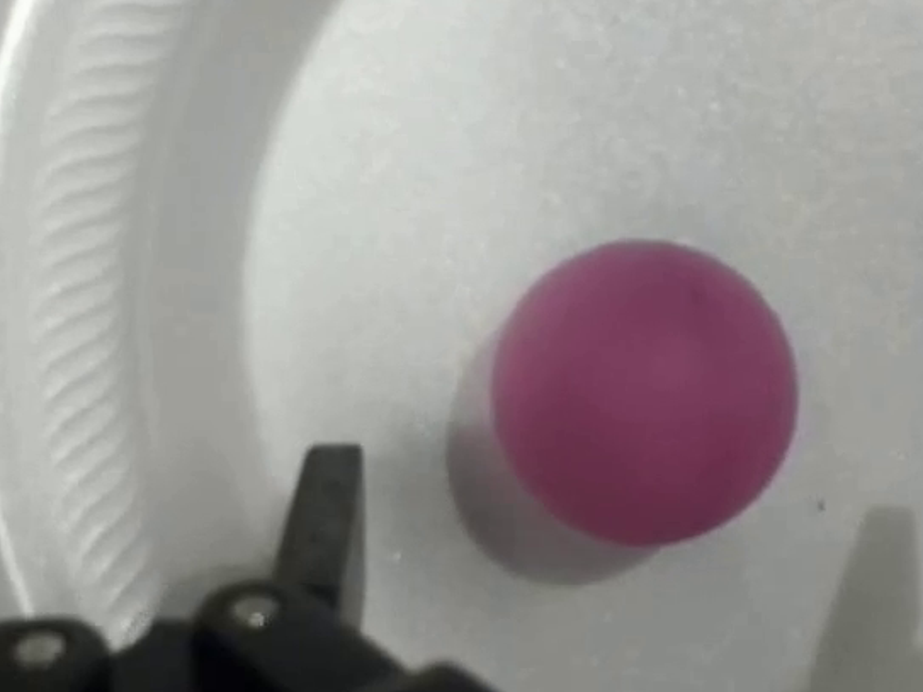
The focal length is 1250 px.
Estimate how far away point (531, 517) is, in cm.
17.9
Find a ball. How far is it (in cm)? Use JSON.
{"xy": [643, 390], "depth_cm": 14.8}
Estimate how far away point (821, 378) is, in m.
0.18
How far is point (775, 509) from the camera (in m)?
0.18
